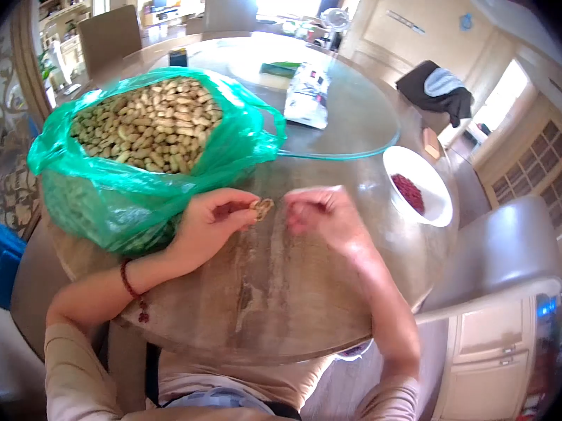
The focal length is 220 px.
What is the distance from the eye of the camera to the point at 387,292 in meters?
0.24

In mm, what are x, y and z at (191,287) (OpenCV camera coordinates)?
(-119, 103, 259)

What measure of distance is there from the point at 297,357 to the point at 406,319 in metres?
0.16

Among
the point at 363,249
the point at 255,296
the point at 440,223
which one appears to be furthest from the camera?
the point at 440,223

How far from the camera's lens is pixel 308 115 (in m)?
0.39

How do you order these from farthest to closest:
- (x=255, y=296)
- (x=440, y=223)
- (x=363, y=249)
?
(x=440, y=223) > (x=255, y=296) > (x=363, y=249)

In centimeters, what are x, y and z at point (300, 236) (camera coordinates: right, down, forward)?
(3.1, 4.1, 33.4)

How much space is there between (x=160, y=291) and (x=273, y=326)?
0.523 ft

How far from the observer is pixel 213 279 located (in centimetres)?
27.2

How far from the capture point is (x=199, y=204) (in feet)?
0.72

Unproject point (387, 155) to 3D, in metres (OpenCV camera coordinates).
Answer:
(0.259, -0.134, 0.467)

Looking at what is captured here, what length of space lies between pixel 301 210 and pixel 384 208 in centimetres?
21.6

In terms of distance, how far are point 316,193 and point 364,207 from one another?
0.17 m

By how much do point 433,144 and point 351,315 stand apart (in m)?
0.65

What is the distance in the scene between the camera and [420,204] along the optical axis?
1.392ft

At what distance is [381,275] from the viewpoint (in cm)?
23.8

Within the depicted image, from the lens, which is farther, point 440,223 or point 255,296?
point 440,223

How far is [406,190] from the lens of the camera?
42.7cm

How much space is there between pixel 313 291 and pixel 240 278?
0.10 meters

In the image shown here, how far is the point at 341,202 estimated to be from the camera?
256 millimetres

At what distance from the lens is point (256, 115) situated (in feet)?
1.03

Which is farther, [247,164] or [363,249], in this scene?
[247,164]
